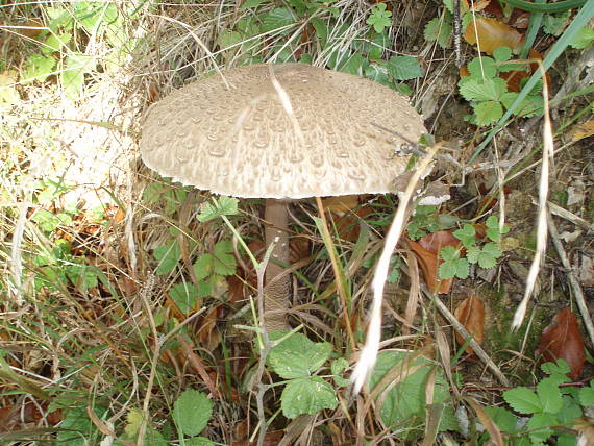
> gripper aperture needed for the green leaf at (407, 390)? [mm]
Around 47 mm, I'd say.
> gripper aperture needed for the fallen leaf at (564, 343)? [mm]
Around 36 mm, I'd say.
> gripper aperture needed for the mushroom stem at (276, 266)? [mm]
Around 16 mm, I'd say.
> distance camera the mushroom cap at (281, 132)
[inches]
It's about 15.9 in away.
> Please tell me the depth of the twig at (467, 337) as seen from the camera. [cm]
48.3 cm or so.
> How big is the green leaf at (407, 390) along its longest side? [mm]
It's 66 mm long.
